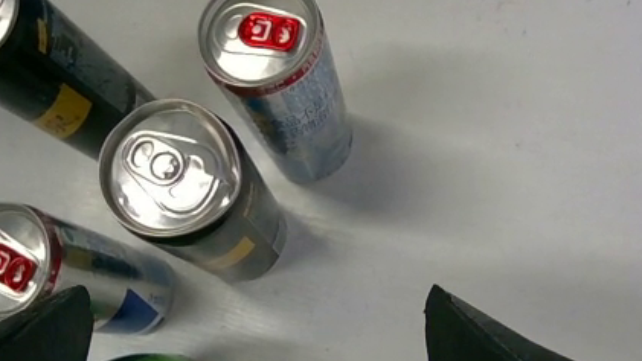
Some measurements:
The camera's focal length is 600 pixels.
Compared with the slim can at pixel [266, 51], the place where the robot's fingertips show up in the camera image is lower.
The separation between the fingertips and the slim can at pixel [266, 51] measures 12.9 cm.
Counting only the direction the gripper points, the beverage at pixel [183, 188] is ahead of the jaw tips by 7.1 cm.
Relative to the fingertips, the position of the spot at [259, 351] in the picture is lower.
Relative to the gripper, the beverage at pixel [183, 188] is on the left.
